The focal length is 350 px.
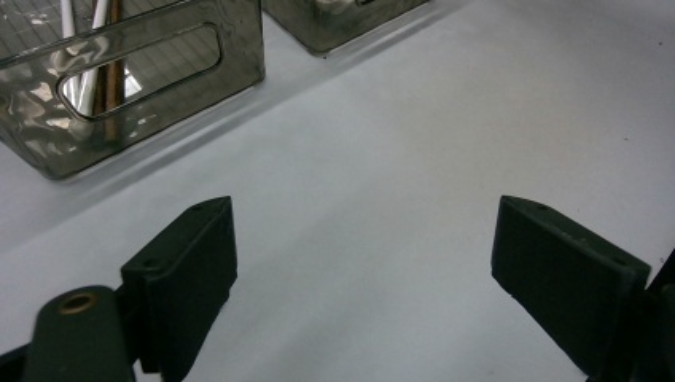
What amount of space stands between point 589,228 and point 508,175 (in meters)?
0.06

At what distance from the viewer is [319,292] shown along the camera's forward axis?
0.18m

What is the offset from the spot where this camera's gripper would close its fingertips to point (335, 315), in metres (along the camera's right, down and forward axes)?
(-0.011, 0.058, 0.067)

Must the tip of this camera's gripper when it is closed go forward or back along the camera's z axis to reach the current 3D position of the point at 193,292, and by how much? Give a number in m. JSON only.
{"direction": "back", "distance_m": 0.038}

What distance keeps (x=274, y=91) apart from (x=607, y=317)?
0.23 meters

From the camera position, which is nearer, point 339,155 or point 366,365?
point 366,365

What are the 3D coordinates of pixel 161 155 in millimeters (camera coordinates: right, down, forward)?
(-109, -23, 214)

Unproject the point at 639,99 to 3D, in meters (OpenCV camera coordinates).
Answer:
(0.253, -0.077, 0.288)

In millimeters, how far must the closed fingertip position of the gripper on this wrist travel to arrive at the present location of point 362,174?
112

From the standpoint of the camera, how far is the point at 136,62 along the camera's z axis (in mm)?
245

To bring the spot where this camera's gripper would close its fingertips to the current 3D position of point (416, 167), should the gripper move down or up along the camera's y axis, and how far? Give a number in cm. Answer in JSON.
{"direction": "up", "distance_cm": 2.3}

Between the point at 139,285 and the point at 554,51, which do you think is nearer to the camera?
the point at 139,285

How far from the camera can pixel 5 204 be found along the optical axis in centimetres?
18.9

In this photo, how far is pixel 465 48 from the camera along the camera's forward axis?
0.29 metres

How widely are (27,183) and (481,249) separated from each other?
0.874 ft

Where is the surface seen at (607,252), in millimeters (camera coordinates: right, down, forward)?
(53, 12, 67)

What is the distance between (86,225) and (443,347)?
0.20 m

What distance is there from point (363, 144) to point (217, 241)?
0.533 feet

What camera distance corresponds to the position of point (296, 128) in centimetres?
23.6

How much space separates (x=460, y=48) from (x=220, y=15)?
0.20 metres

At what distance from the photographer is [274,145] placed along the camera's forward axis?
0.744 ft

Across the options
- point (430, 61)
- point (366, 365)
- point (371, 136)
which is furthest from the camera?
point (430, 61)

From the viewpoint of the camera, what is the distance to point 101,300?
6.4 centimetres

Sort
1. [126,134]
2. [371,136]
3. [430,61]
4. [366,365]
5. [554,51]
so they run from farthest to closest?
[554,51]
[430,61]
[371,136]
[126,134]
[366,365]

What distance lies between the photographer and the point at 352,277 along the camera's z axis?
0.19 m

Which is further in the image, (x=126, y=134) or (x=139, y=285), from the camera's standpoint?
(x=126, y=134)

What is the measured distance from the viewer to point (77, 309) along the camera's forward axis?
0.202 feet
